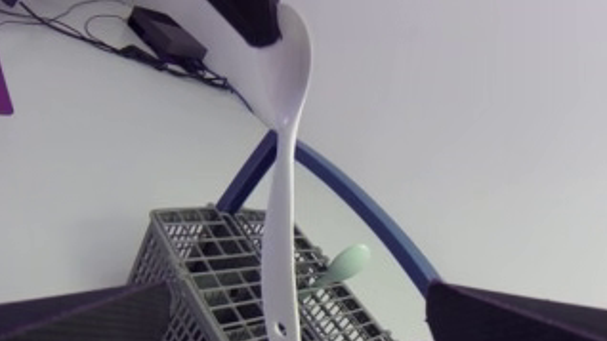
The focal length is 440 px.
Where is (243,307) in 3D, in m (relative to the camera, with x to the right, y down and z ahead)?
(-0.040, 0.092, 0.280)

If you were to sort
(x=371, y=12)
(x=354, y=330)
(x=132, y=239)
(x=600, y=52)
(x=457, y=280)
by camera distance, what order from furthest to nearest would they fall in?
(x=371, y=12), (x=457, y=280), (x=600, y=52), (x=132, y=239), (x=354, y=330)

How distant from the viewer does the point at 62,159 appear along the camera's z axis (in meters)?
0.479

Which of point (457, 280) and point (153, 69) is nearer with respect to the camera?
point (457, 280)

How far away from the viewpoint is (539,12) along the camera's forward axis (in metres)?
0.613

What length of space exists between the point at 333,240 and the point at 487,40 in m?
0.427

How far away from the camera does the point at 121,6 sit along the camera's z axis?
1.175 metres

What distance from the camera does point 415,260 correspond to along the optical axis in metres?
0.240

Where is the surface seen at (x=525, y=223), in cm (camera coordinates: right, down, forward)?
(36.2, 8.6, 63.9)

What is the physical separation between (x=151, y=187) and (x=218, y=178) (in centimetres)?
13.4

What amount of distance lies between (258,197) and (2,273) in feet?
1.361

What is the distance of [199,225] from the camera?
33.0 cm

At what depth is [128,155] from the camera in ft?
1.879

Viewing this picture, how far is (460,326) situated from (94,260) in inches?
15.32

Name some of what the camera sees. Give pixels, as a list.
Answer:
- white spoon (281,185)

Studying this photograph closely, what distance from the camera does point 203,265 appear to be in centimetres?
29.2

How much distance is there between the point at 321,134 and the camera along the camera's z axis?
879 mm

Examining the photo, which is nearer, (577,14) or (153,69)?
(577,14)
